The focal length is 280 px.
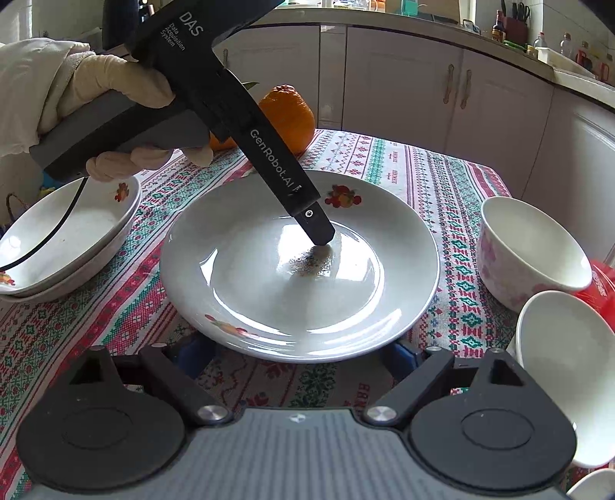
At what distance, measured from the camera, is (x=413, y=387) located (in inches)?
2.62

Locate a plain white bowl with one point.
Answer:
[569, 373]

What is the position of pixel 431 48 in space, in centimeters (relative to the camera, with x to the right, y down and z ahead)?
(42.2, -68.0, 63.5)

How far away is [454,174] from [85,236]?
1.509ft

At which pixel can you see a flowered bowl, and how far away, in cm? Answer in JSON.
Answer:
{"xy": [531, 250], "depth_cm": 19.1}

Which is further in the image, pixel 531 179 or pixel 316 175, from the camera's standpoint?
pixel 531 179

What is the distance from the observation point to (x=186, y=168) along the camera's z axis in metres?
0.33

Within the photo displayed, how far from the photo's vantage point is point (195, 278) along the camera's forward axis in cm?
15.7

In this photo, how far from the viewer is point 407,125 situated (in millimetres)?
849

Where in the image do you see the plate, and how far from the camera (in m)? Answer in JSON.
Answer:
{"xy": [256, 256], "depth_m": 0.182}

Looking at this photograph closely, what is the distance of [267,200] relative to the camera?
0.675 feet

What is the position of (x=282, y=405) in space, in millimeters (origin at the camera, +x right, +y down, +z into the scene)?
(-8, 72, 134)

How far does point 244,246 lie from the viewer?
0.612 ft

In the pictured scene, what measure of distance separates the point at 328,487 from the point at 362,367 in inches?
4.66

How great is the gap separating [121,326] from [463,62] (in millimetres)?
1052

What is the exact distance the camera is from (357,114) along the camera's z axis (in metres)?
0.87

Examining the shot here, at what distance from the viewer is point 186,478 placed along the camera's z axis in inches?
1.47

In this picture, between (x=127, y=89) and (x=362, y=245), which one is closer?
(x=127, y=89)

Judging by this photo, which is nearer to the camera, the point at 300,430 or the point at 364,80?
the point at 300,430

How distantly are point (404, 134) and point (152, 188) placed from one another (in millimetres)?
869
